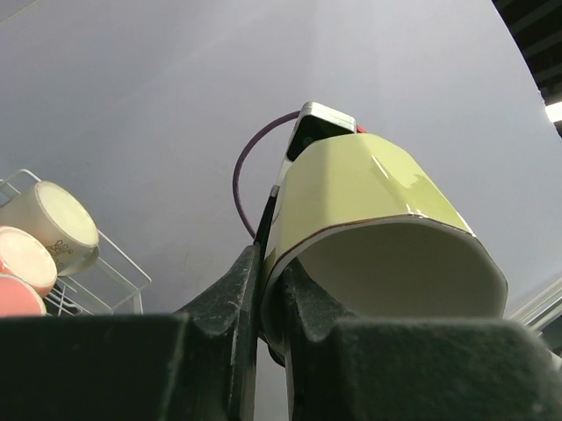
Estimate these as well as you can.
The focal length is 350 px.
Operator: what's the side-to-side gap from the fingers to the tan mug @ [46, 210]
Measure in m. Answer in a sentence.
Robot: The sideways correction needed to align the end effector with the tan mug @ [46, 210] is 0.25 m left.
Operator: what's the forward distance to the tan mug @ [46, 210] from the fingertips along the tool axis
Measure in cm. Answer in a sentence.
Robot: Along the tool axis, the tan mug @ [46, 210] sits beyond the tool tip by 16 cm.
